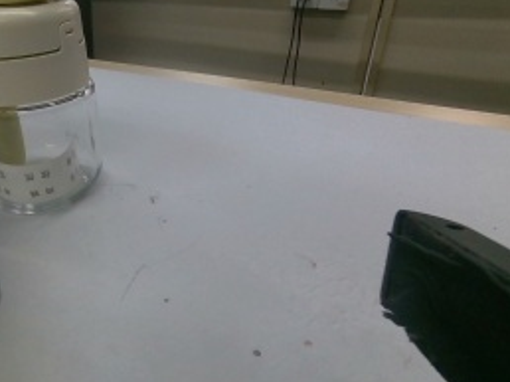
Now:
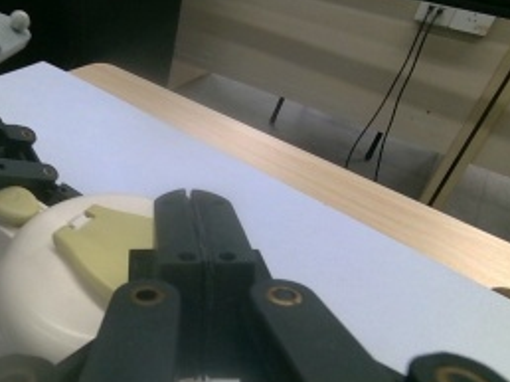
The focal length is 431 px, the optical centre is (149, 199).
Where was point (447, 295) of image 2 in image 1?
[291, 108]
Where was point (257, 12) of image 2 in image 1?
[162, 27]
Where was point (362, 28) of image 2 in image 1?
[251, 23]
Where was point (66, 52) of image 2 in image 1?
out of view
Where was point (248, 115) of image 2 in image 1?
hidden
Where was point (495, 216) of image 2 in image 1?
hidden
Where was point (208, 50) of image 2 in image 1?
hidden
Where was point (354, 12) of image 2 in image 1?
[242, 11]
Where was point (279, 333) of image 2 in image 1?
on the gripper
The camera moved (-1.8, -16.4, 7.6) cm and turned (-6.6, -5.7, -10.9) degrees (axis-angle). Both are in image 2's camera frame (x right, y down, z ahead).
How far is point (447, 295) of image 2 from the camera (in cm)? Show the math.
Match in image 1: (291, 108)
Lens distortion: small
Corrected for the turn = (291, 108) rotated by (6.6, 5.7, 10.9) degrees = (366, 85)
Disparity in y = 85 − 295 = -210 px
Pixels from centre = 85 − 199 = -114 px
Depth = (focal length × move down − pixels from centre × move ahead) ÷ disparity = (431 × (-16.4) − (-114) × 7.6) ÷ (-210) = (-7068.4 − (-866.4)) ÷ (-210) = -6202 ÷ (-210) = 29.5 cm
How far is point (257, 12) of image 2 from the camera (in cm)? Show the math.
Match in image 1: (162, 27)
Lens distortion: small
Corrected for the turn = (162, 27) rotated by (6.6, 5.7, 10.9) degrees = (246, -26)
Disparity in y = -26 − 12 = -38 px
Pixels from centre = -26 − 199 = -225 px
Depth = (focal length × move down − pixels from centre × move ahead) ÷ disparity = (431 × (-16.4) − (-225) × 7.6) ÷ (-38) = (-7068.4 − (-1710)) ÷ (-38) = -5358.4 ÷ (-38) = 141.0 cm
